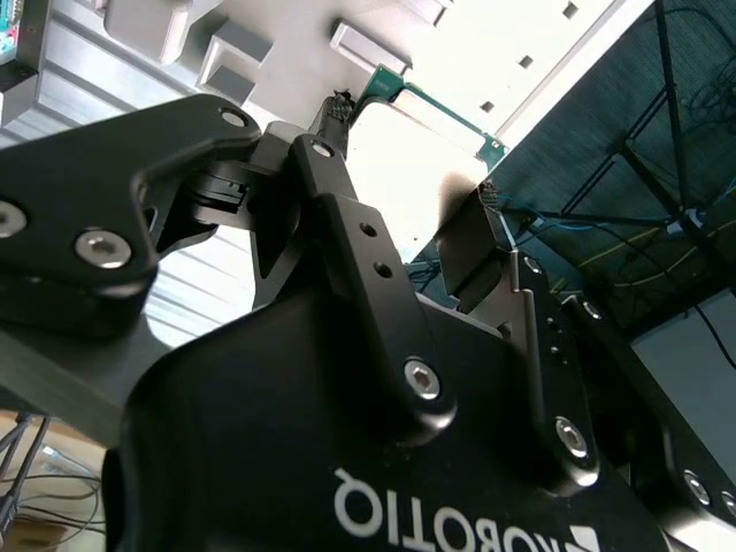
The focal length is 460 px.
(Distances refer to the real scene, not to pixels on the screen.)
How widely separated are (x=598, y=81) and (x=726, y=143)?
1.497 ft

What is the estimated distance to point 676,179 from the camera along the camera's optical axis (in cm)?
127.1

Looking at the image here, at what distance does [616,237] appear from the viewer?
1.410 m

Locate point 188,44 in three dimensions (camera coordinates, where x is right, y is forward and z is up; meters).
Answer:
(-0.126, 0.320, 0.163)

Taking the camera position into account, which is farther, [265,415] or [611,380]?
[611,380]

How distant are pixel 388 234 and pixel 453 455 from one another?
0.046m

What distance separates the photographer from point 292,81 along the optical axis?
0.331 m

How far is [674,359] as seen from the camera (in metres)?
1.211

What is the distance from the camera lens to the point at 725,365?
1102 mm

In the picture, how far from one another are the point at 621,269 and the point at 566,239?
25.9 cm

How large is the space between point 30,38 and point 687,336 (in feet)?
4.643

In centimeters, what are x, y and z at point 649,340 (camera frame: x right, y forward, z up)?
(79.7, 126.9, -18.7)

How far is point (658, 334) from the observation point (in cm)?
124.3

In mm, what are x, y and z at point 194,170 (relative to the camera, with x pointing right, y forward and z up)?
(-36, 96, 22)

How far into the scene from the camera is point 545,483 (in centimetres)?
7.6

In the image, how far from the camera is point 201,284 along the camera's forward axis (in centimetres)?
46.7

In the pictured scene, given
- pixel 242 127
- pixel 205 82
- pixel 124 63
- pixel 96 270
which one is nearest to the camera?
pixel 96 270

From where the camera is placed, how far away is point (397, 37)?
31.2 centimetres

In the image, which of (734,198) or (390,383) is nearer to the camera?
(390,383)

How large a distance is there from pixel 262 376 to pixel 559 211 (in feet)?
4.692

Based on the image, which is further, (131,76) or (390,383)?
(131,76)

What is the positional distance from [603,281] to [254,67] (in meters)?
1.515

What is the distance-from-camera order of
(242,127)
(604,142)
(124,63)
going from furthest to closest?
1. (604,142)
2. (124,63)
3. (242,127)
